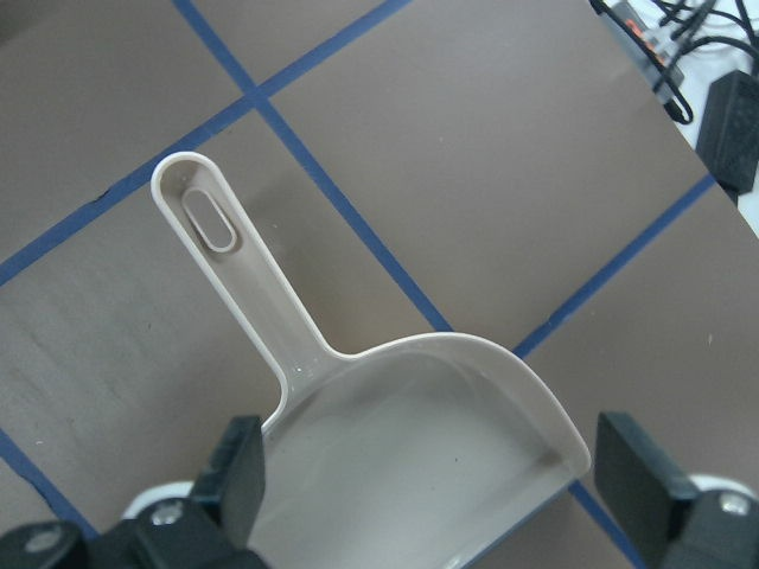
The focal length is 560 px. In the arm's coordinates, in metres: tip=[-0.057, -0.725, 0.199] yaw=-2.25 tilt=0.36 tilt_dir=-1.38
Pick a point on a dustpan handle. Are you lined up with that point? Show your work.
Dustpan handle: at (193, 196)
Going straight down, the gripper lands at: (342, 366)
Error right in the image ~ -0.090 m
Error up in the image ~ 0.105 m
Image right, in the arm's axes = (cos(yaw), sin(yaw)) = (cos(-2.25), sin(-2.25)) = (-0.628, -0.778)
Image up, in the arm's axes = (-sin(yaw), cos(yaw)) = (0.778, -0.628)
Move = error right * image right + error up * image up = -0.090 * (-0.628, -0.778) + 0.105 * (0.778, -0.628) = (0.138, 0.004) m
Goal = tip + move = (-0.057, -0.725) + (0.138, 0.004) = (0.081, -0.721) m
Distance to move = sqrt(0.138**2 + 0.004**2) = 0.138 m
Lined up (within 0.02 m)? 0.138 >= 0.02, so no
